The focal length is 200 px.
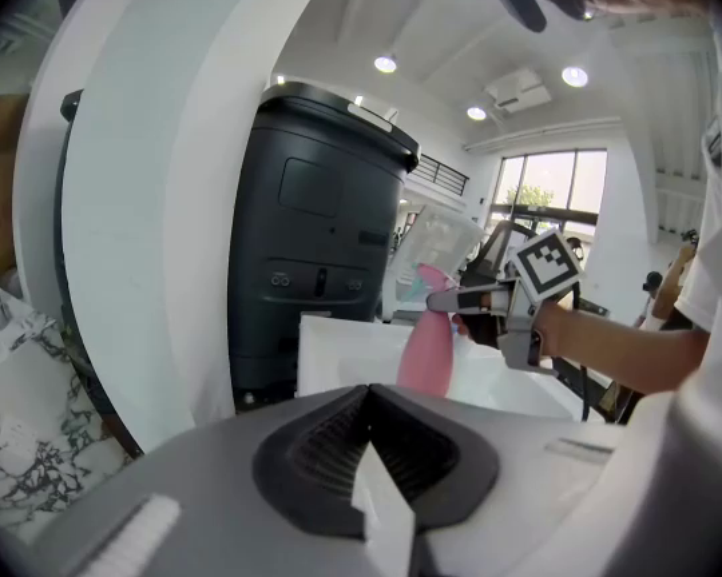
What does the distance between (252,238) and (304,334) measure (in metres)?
0.271

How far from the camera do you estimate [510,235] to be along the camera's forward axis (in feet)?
2.850

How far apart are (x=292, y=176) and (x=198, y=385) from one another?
0.496 m

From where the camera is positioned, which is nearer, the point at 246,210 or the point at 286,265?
the point at 246,210

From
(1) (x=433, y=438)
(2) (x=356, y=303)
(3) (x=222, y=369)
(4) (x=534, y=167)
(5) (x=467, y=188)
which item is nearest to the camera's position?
(1) (x=433, y=438)

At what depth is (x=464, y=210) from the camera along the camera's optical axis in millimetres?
6147

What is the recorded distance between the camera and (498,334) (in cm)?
23.9

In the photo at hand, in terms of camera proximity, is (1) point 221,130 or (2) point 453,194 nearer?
(1) point 221,130

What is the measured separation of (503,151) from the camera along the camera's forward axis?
185.81 inches

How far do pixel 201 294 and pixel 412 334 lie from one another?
0.358 metres

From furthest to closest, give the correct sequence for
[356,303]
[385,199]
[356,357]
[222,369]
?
1. [356,303]
2. [385,199]
3. [222,369]
4. [356,357]

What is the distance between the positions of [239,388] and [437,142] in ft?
23.502

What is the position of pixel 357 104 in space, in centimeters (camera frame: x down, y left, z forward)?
(-43.2, 0.8, 37.6)

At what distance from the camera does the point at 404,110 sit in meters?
4.532

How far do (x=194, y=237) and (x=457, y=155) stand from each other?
295.09 inches

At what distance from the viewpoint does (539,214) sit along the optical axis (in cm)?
410.8

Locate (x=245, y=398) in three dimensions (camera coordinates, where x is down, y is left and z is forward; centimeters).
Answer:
(37.4, 39.2, 57.7)

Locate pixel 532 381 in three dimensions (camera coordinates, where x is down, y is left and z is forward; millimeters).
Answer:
(268, -495, 444)

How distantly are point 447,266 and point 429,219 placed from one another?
0.335m

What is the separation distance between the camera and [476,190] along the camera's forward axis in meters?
5.661

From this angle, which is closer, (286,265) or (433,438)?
(433,438)

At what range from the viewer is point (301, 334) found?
398 millimetres

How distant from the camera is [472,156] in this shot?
5560 millimetres
